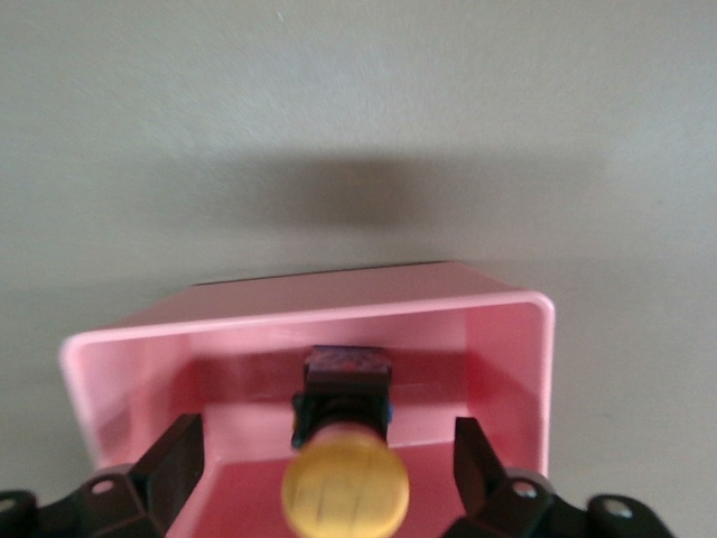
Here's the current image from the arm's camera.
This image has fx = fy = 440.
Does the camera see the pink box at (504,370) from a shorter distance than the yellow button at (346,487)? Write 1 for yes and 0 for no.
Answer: 0
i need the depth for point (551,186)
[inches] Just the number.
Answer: 7.6
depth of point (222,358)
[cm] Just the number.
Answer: 20.4
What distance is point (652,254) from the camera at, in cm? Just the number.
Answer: 20.3
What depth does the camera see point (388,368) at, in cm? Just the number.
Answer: 17.9
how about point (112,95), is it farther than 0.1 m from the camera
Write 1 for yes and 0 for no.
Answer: 1
